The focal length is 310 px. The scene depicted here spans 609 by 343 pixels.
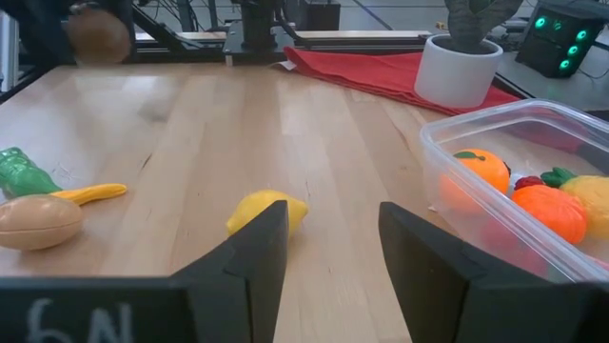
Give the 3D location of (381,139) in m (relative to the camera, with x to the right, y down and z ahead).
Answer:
(0.092, -0.035, 0.368)

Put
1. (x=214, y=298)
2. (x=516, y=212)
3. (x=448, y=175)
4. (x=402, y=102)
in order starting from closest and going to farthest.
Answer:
(x=214, y=298) < (x=516, y=212) < (x=448, y=175) < (x=402, y=102)

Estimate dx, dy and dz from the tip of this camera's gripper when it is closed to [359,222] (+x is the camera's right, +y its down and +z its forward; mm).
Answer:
(37, 28, 157)

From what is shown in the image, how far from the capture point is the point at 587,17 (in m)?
2.43

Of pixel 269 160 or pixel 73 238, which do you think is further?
pixel 269 160

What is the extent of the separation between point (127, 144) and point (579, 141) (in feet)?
1.51

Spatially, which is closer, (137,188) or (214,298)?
(214,298)

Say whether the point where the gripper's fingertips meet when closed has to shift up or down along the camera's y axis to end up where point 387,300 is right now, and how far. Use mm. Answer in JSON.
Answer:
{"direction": "down", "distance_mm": 72}

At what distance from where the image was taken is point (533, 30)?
281.9 cm

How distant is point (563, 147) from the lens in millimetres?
310

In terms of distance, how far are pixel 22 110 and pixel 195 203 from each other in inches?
12.52

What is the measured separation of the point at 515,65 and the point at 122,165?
3.62 metres

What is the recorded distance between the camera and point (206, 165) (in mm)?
323

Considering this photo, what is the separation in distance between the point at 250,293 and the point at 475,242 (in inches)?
9.29

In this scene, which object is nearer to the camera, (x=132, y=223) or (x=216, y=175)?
(x=132, y=223)

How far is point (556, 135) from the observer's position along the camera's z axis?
11.81 inches

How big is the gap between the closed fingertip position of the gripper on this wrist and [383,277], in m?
0.14

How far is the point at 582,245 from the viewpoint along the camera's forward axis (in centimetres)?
24.7

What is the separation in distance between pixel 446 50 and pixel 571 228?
262mm

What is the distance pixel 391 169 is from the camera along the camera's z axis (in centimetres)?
32.4

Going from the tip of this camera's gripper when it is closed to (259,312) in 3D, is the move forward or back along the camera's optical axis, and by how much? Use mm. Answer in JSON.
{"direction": "back", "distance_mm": 41}

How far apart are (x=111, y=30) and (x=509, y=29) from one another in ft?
13.24

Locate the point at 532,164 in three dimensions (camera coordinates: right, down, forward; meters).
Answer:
(0.248, -0.005, 0.332)

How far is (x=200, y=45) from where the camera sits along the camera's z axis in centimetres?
54.9

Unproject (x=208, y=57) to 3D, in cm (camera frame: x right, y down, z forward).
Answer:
(-16.9, -19.8, 54.9)

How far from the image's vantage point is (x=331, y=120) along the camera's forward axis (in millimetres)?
400

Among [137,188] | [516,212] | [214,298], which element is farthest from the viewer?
[137,188]
